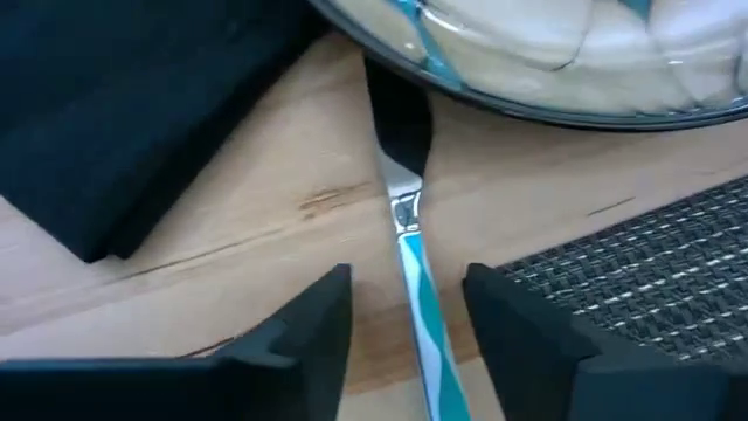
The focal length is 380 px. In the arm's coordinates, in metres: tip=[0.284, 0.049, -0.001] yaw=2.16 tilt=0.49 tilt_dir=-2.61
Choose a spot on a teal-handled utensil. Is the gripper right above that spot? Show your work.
Teal-handled utensil: at (417, 306)
Where the gripper would land: (412, 280)
Offset right in the picture ~ 0.001 m
Offset up in the picture ~ -0.007 m
Picture right, in the arm's axes = (cos(yaw), sin(yaw)) = (cos(2.16), sin(2.16)) = (-0.556, 0.831)
Picture up, in the arm's axes = (-sin(yaw), cos(yaw)) = (-0.831, -0.556)
Move = offset right * picture right + offset up * picture up = 0.001 * (-0.556, 0.831) + (-0.007) * (-0.831, -0.556) = (0.005, 0.005) m
Target = tip + move = (0.284, 0.049) + (0.005, 0.005) = (0.289, 0.054) m
Distance to move = sqrt(0.005**2 + 0.005**2) = 0.007 m
Lined up (within 0.02 m)? 0.007 < 0.02, so yes
